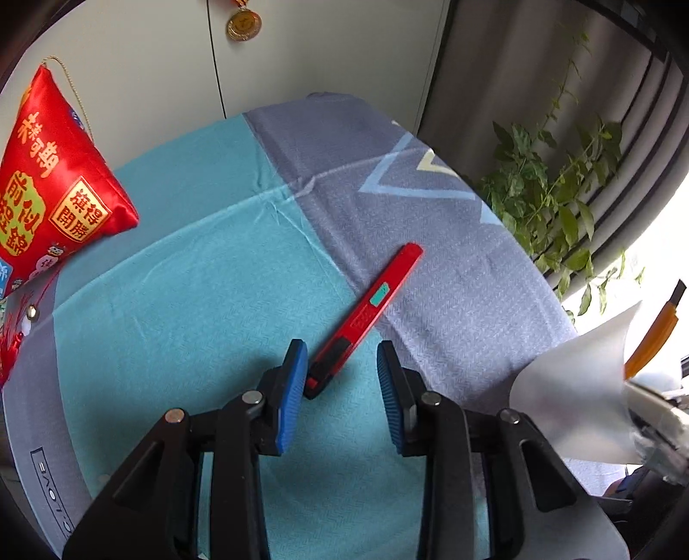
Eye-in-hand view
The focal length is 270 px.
Compute the depth of the spot at pixel x=361, y=90 in camera coordinates. Tell me briefly.
It's about 0.501 metres away.
Compute the depth of the spot at pixel x=383, y=279 in camera coordinates. Tell me briefly.
It's about 0.158 metres away.
Compute the depth of the spot at pixel x=159, y=176 in camera coordinates. Tell me briefly.
It's about 0.201 metres away.
Compute the depth of the spot at pixel x=507, y=269 in camera coordinates. Tell me briefly.
It's about 0.175 metres away.
Compute the depth of the spot at pixel x=238, y=219 in camera coordinates. Tell me briefly.
It's about 0.177 metres away.
Compute the depth of the spot at pixel x=322, y=297 in camera coordinates. Tell me briefly.
It's about 0.154 metres away.
